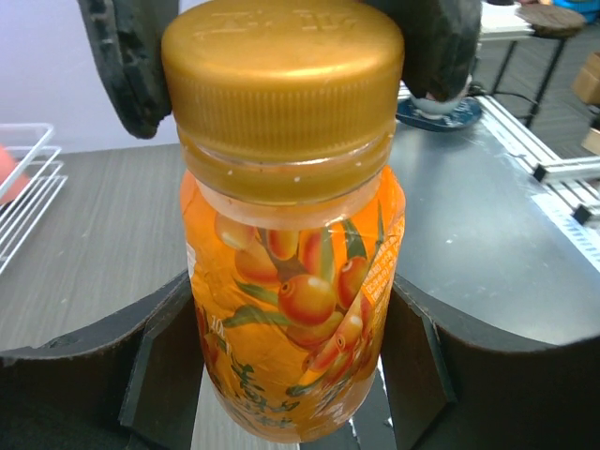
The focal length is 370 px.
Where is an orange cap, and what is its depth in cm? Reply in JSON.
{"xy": [284, 82], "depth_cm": 5.4}
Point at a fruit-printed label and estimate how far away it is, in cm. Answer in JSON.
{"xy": [292, 302], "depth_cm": 8.2}
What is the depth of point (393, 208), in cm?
8.9
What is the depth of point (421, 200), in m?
0.64
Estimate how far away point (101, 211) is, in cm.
62.0
